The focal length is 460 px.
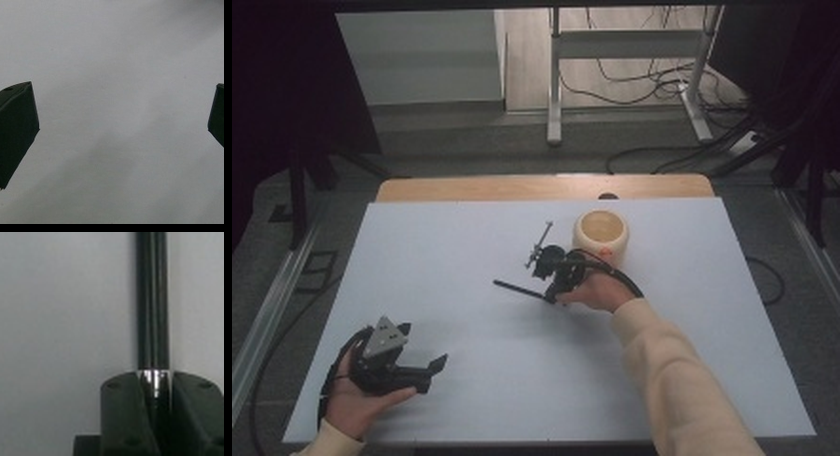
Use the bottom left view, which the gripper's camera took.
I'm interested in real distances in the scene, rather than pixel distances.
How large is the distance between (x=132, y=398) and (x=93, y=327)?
0.030m

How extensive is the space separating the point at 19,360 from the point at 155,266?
1.55 inches

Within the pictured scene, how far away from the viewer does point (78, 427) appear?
109mm

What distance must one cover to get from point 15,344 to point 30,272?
18 mm

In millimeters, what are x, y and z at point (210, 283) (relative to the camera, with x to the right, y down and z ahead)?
(24, -14, 111)

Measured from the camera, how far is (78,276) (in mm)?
113

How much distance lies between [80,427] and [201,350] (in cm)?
3.5

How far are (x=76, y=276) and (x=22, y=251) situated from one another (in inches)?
0.58

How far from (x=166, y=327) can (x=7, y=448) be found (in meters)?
0.048

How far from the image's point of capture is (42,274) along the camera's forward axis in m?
0.113

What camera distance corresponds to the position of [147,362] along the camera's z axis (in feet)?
0.311

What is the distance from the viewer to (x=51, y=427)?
10.9 centimetres

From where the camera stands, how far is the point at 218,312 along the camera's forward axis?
0.111 meters

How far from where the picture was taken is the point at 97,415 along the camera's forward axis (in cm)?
10.8

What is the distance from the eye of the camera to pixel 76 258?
0.371ft

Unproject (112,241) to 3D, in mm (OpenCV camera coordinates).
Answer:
(0, -24, 113)

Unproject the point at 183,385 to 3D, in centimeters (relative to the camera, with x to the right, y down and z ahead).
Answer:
(1.4, 0.9, 9.1)

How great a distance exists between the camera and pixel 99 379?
0.107 metres
